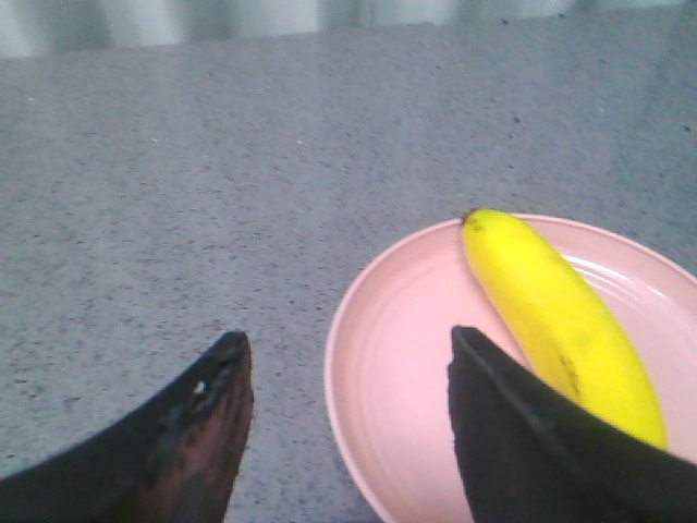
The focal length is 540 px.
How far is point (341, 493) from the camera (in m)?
0.24
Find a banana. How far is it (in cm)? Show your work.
Pixel: (572, 340)
Edge pixels: (527, 357), (605, 304)
Apparent span = √((605 − 527)² + (357 − 304)²) = 94 px
True span ≈ 4.2 cm
Depth = focal length × true span ÷ apparent span = 540 × 4.2 ÷ 94 = 24.1 cm
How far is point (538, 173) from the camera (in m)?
0.40
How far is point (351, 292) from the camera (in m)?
0.28
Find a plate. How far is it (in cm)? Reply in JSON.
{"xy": [388, 356], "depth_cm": 27.7}
